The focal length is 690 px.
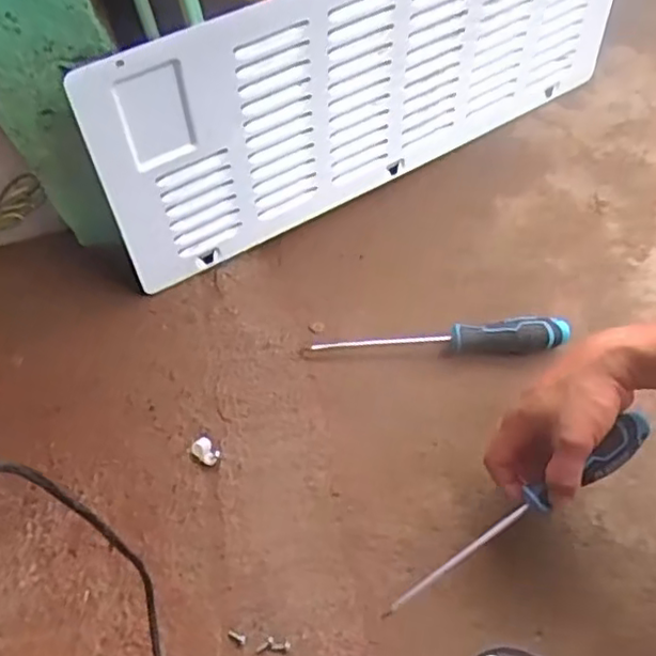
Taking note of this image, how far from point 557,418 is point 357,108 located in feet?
1.146

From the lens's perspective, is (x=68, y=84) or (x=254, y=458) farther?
(x=254, y=458)

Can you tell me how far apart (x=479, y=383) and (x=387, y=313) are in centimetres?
11.6

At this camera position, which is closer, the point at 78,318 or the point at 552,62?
the point at 78,318

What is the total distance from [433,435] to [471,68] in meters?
0.391

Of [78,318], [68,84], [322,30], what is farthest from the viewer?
[78,318]

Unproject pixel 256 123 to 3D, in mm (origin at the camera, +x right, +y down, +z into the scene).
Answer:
(-64, -184, 612)

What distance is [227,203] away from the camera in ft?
2.176

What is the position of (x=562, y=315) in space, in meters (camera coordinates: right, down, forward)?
(0.239, -0.013, 0.713)

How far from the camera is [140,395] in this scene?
65.1 cm

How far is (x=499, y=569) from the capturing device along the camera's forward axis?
23.94 inches

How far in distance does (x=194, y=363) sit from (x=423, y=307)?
240mm

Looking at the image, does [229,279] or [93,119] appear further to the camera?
[229,279]

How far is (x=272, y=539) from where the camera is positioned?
0.599 meters

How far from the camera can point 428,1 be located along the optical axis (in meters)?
0.623

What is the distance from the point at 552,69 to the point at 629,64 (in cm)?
13.9

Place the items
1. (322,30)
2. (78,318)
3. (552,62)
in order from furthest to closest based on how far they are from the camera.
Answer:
(552,62) > (78,318) > (322,30)

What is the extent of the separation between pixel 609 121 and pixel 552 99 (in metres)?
0.071

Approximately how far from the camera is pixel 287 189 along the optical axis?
27.34 inches

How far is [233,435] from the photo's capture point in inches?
25.08

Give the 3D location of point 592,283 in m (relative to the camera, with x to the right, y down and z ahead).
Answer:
(0.281, -0.048, 0.744)

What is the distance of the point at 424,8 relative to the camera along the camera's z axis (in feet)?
2.052

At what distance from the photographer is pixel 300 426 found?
2.149 ft
